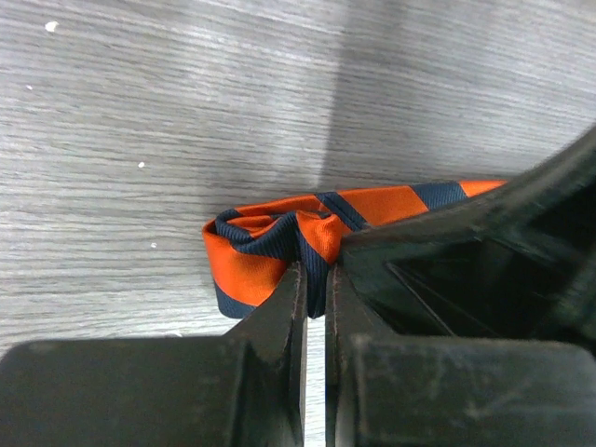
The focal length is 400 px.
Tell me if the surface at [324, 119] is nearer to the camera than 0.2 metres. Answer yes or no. yes
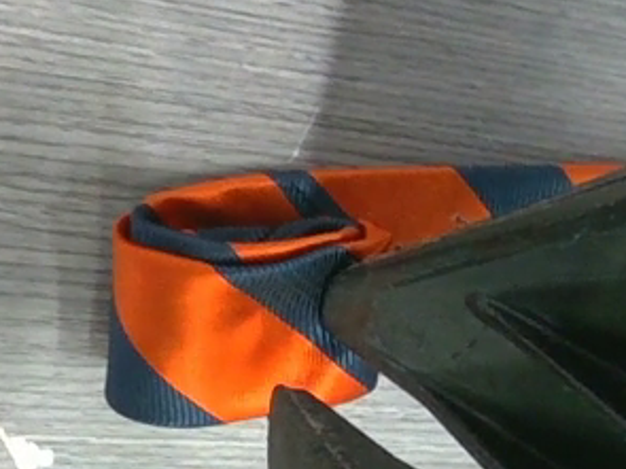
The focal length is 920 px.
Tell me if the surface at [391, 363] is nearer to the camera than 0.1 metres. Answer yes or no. no
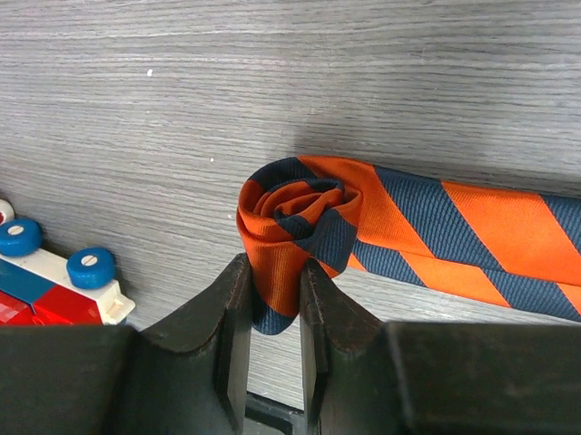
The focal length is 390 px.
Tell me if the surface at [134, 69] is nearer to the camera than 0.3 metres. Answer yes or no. yes
